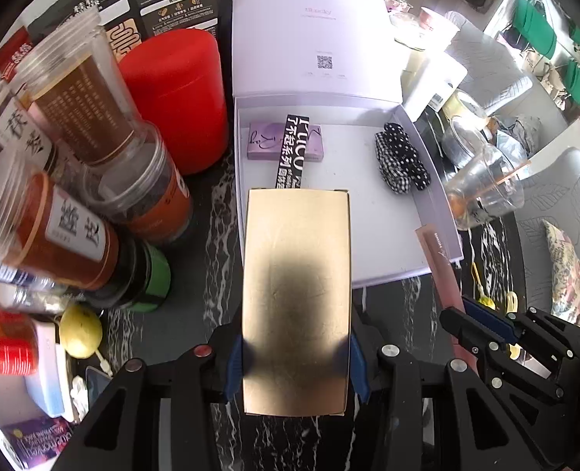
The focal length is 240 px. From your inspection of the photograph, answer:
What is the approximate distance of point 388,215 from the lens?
0.27 m

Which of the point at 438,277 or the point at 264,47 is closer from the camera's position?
the point at 438,277

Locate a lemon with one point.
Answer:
[80,330]

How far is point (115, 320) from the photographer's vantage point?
0.20 m

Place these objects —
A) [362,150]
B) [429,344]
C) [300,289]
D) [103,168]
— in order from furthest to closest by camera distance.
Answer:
[362,150]
[429,344]
[103,168]
[300,289]

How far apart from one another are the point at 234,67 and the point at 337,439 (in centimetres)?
43.9

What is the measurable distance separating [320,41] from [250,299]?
1.012 ft

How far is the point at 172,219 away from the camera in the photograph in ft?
0.68

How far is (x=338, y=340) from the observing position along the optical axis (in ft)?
0.29

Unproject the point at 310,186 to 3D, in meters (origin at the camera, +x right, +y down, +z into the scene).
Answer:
(0.024, -0.056, 0.271)

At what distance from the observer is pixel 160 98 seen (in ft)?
0.48

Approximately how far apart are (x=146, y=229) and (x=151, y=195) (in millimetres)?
41

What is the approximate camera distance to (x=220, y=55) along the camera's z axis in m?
0.24

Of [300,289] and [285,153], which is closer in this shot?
[300,289]

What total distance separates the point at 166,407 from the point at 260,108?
14.23 inches

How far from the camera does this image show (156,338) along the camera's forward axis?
204 millimetres

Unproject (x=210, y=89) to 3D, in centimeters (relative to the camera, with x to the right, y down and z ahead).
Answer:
(-7.3, -13.5, 18.1)

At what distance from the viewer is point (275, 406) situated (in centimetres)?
8.3
